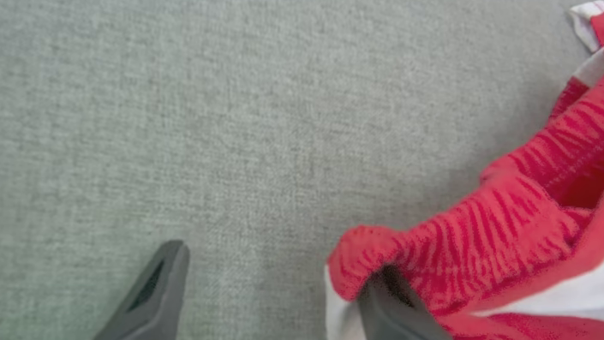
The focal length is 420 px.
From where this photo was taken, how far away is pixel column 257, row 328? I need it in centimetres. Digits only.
10.4
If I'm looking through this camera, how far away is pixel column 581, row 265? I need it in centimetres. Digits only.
11.2
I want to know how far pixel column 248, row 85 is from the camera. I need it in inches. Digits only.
5.0
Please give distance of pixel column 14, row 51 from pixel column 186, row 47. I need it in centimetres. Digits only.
4.5
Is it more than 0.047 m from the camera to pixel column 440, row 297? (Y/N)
Y
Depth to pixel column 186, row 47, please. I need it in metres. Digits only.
0.123
